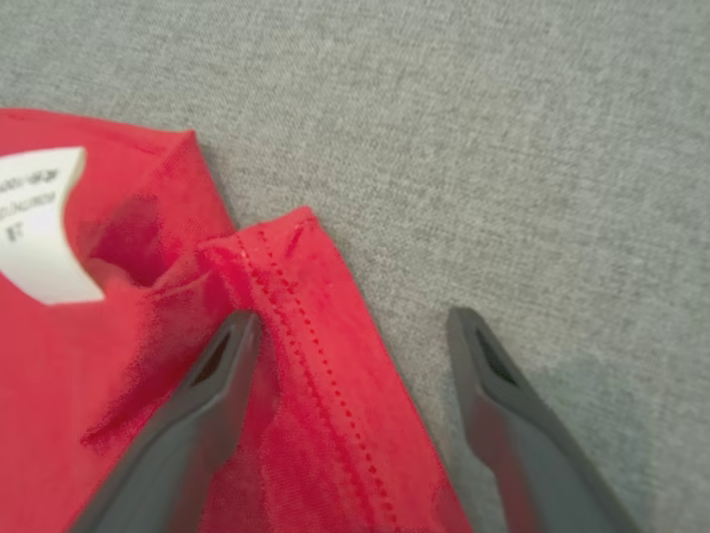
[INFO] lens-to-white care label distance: 8 centimetres
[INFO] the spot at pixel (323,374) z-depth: 10 centimetres
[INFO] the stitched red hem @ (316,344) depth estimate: 10 centimetres
